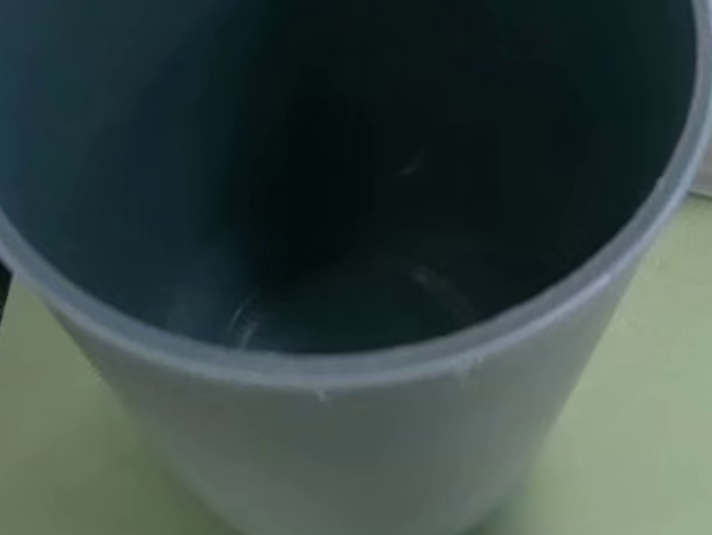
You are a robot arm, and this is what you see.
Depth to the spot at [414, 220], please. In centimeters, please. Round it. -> ~18 cm
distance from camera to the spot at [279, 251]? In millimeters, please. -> ~189 mm
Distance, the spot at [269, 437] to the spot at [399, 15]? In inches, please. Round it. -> ~3 in
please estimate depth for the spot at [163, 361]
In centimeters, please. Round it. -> ~8 cm
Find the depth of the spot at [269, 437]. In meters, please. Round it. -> ~0.10 m
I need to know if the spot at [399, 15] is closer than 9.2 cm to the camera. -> no
